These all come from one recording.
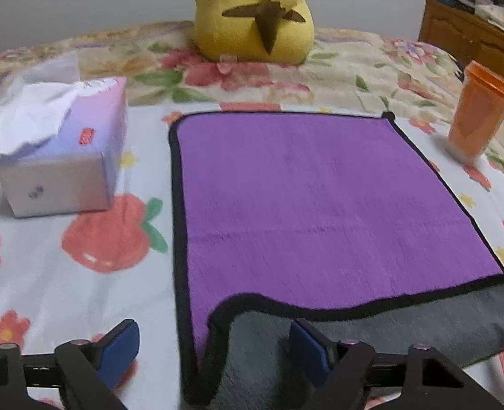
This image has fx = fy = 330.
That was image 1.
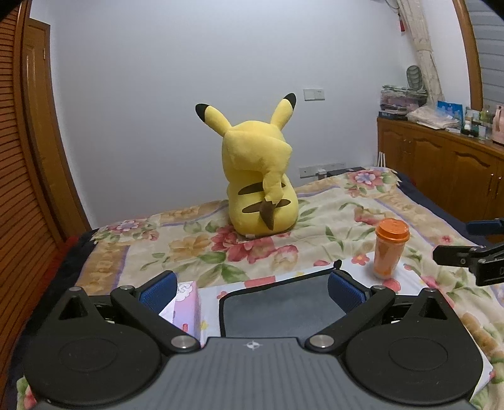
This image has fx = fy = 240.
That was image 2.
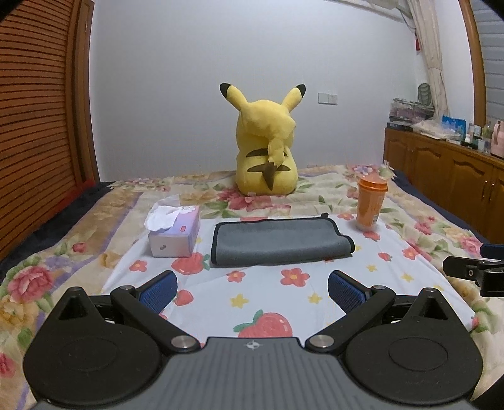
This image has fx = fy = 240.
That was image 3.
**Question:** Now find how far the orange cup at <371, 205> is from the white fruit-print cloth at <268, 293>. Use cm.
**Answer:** 33.9 centimeters.

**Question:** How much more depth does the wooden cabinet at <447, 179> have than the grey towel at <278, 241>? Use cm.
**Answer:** 60.5 centimeters.

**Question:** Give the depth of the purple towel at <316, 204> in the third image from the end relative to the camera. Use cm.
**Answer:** 25.8 centimeters.

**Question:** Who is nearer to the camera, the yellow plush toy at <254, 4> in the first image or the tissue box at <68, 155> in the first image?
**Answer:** The tissue box.

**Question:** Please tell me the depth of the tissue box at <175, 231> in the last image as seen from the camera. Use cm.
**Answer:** 44.2 centimeters.

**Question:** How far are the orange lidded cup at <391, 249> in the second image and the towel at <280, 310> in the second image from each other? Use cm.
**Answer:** 26.0 centimeters.

